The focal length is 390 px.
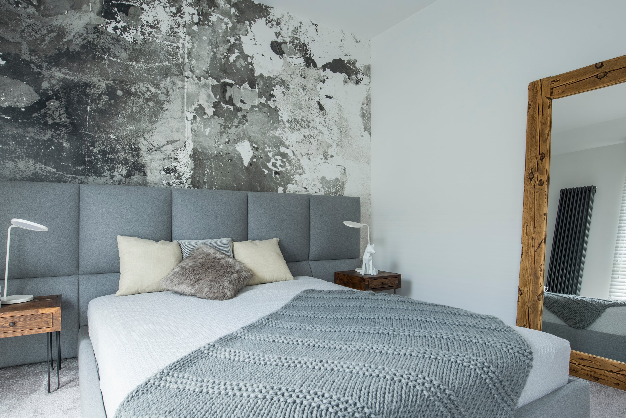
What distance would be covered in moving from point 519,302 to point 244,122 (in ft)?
8.75

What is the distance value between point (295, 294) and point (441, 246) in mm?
1718

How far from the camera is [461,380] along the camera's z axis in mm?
1204

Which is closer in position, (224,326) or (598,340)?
(224,326)

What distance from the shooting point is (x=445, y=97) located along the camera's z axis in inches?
141

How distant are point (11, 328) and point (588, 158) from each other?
3573 millimetres

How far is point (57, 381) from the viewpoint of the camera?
2.25 meters

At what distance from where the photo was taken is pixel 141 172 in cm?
305

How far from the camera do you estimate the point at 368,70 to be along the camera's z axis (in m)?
4.45

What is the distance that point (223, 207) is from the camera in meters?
3.16

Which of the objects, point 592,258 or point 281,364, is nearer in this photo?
point 281,364

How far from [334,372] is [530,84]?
2701 mm

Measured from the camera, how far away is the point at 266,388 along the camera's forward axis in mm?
1025

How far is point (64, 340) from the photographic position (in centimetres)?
257

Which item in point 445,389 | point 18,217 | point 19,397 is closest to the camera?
point 445,389

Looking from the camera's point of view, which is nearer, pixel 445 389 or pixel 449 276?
pixel 445 389

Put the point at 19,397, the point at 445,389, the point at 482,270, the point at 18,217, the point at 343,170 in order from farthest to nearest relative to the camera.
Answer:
the point at 343,170 → the point at 482,270 → the point at 18,217 → the point at 19,397 → the point at 445,389

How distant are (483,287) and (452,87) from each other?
1.76 m

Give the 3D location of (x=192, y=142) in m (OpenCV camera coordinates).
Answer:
(-1.00, -0.55, 3.28)

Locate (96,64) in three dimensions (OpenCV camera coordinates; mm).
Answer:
(-1601, -1065, 2935)

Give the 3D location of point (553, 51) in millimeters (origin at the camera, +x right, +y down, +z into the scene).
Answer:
(1707, -1111, 2836)

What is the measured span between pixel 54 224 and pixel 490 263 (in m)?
3.20

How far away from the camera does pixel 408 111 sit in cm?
397
